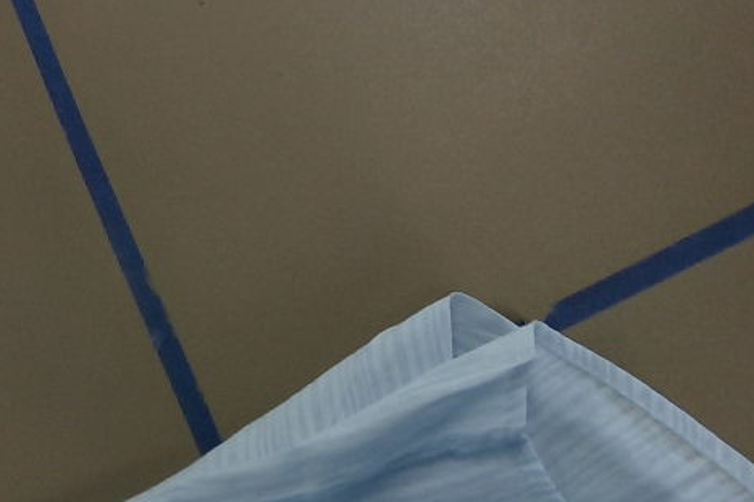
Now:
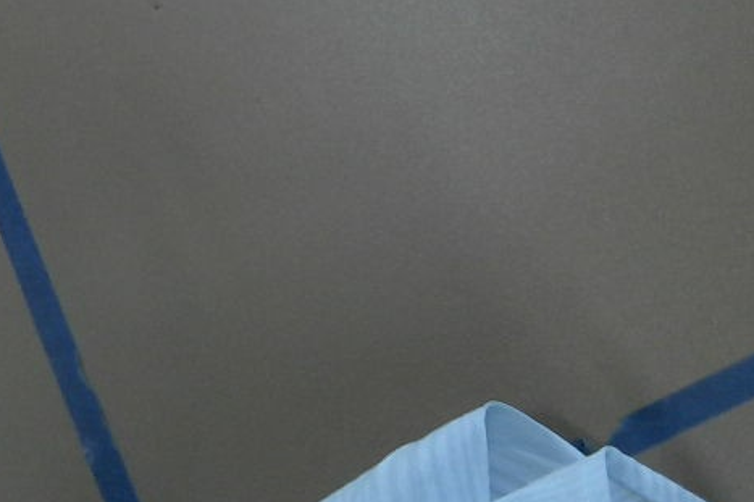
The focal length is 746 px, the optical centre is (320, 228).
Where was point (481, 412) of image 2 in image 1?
[448, 300]
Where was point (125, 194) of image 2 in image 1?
[178, 147]
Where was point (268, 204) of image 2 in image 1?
[289, 152]
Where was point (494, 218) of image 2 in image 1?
[460, 159]
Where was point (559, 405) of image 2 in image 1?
[506, 296]
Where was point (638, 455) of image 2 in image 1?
[563, 330]
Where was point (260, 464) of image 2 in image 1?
[284, 343]
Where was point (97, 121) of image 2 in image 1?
[156, 93]
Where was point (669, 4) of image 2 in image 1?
out of view
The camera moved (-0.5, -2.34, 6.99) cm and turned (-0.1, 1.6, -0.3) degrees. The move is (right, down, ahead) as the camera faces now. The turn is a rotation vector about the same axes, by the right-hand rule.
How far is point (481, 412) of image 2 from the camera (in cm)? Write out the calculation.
Match in image 1: (448, 300)
Lens distortion: small
Corrected for the turn = (448, 300) rotated by (0.1, -1.6, 0.3) degrees = (426, 299)
Parallax in y = 299 - 412 = -113 px
Pixels from centre = 299 - 228 = 71 px
Depth = (focal length · move down - pixels from centre · move ahead) / parallax = (746 · (-2.34) - 71 · 6.99) / (-113) = (-1745.64 - 496.29) / (-113) = -2241.93 / (-113) = 19.8 cm
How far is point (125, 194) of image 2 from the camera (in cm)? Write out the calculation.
Match in image 1: (178, 147)
Lens distortion: small
Corrected for the turn = (178, 147) rotated by (0.1, -1.6, 0.3) degrees = (157, 144)
Parallax in y = 144 - 194 = -50 px
Pixels from centre = 144 - 228 = -84 px
Depth = (focal length · move down - pixels from centre · move ahead) / parallax = (746 · (-2.34) - (-84) · 6.99) / (-50) = (-1745.64 - (-587.16)) / (-50) = -1158.48 / (-50) = 23.2 cm
